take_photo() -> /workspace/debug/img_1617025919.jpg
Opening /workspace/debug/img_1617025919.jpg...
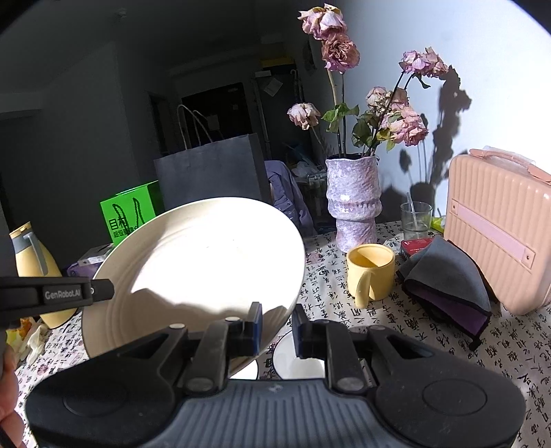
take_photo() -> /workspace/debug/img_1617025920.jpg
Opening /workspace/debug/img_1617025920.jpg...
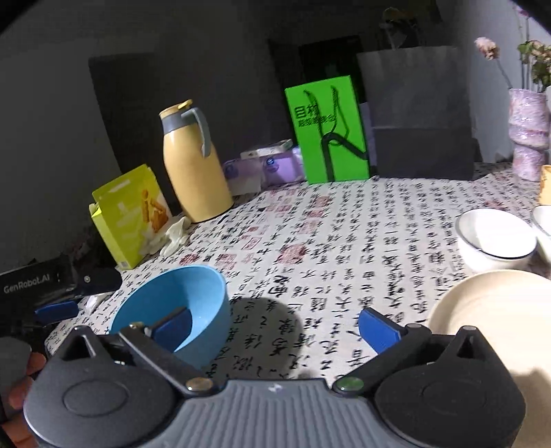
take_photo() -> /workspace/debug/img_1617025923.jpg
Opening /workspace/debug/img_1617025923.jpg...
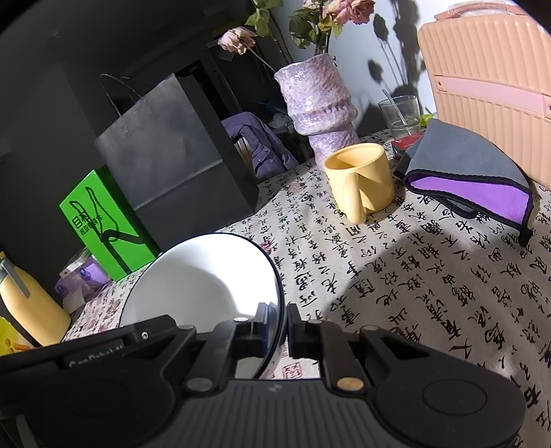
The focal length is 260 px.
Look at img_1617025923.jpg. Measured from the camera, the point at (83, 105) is one hundred ninety-nine centimetres away.
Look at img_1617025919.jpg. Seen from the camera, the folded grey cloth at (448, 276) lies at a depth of thirty-nine centimetres.
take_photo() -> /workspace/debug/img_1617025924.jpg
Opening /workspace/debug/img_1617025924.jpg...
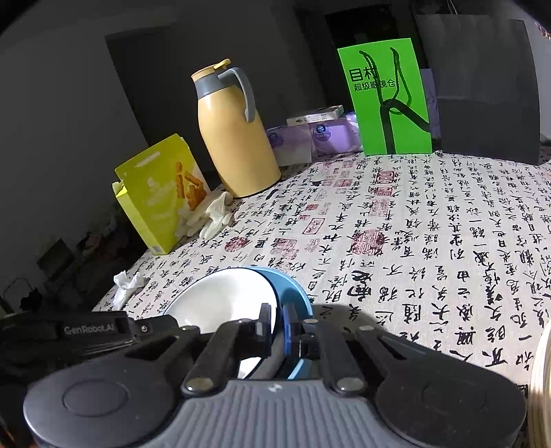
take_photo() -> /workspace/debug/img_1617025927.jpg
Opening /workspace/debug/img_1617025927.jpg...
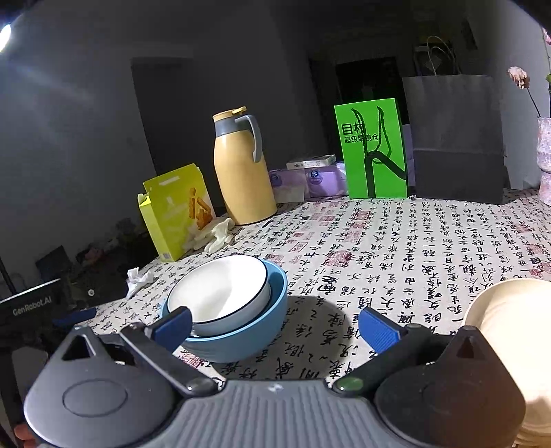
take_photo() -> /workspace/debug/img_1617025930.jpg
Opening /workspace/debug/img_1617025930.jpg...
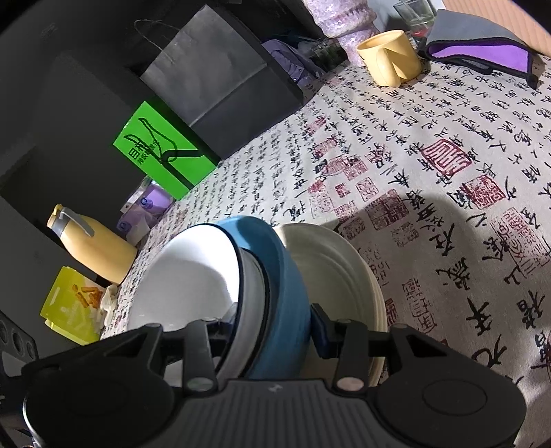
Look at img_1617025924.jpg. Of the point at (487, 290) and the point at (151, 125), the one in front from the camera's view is the point at (487, 290).
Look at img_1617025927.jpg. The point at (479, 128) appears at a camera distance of forty-four centimetres.
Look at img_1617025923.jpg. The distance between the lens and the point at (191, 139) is forty-five centimetres.
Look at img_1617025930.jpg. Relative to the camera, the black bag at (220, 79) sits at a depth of forty-nine centimetres.
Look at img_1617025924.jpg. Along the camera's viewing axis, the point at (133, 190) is forty-three centimetres out.
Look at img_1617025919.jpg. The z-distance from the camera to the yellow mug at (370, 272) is forty-five centimetres.
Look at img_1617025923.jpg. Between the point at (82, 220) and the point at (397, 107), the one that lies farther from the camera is the point at (82, 220).
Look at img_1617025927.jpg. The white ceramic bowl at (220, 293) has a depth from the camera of thirty-four centimetres.
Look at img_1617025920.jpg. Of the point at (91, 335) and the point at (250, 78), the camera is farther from the point at (250, 78).
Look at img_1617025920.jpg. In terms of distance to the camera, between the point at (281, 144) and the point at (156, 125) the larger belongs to the point at (156, 125).
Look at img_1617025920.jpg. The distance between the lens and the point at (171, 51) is two hundred thirty-eight centimetres.
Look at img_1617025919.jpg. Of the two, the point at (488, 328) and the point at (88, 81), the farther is the point at (88, 81).
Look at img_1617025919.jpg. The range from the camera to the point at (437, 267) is forty-two centimetres.
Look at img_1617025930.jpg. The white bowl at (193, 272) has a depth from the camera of eighteen centimetres.
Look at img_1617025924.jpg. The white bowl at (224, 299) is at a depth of twenty centimetres.
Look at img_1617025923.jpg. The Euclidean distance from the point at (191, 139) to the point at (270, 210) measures twenty-two centimetres.
